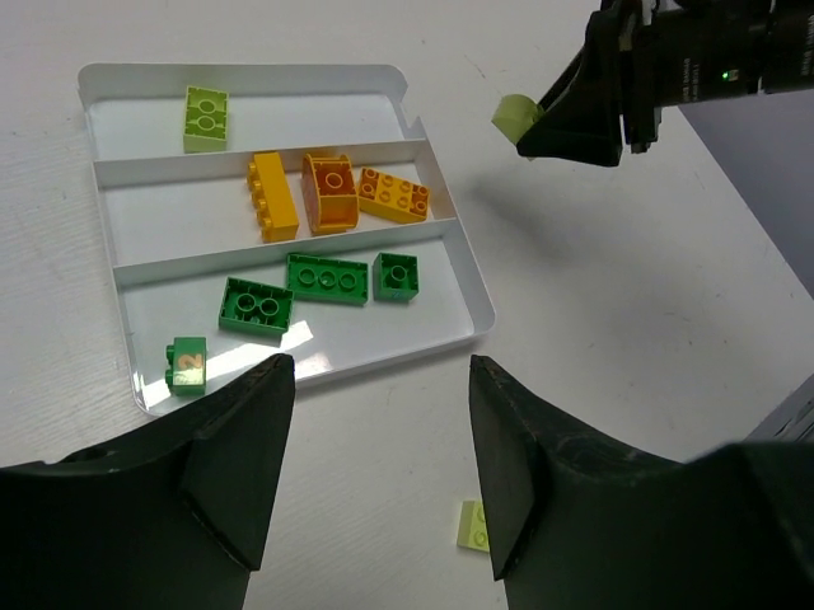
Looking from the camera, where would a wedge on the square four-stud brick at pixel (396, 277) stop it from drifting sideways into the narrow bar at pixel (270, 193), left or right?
Left.
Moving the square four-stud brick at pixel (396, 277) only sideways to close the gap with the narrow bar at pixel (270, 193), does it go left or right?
Left.
